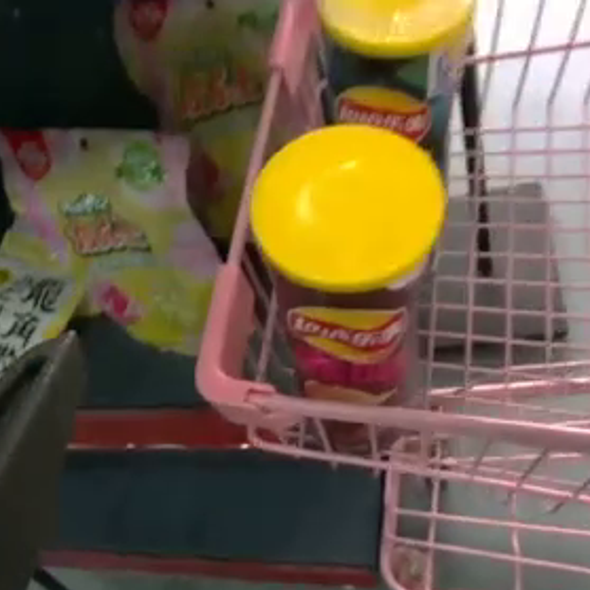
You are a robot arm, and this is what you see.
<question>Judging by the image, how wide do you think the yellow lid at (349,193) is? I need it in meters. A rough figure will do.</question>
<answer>Somewhere near 0.07m.</answer>
